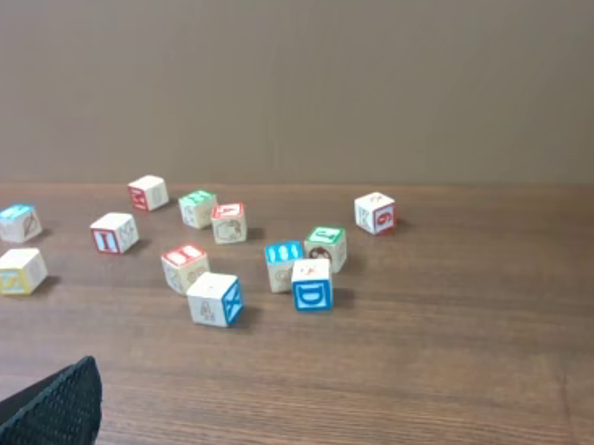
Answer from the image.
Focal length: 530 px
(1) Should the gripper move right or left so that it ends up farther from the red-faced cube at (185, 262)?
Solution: right
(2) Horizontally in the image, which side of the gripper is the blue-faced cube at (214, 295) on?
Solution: left
